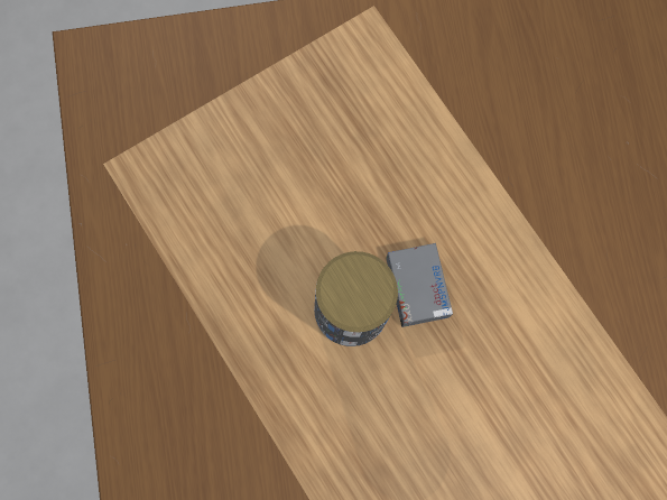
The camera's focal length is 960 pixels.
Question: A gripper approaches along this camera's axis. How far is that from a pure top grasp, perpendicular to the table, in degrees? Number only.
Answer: 13

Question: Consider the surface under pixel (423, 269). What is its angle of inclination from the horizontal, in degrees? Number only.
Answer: 0

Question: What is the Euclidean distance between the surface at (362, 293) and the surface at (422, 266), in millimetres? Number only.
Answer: 114

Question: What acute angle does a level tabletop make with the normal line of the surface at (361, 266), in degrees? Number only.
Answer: 90

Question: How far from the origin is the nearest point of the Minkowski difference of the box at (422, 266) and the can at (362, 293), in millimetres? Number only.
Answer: 9

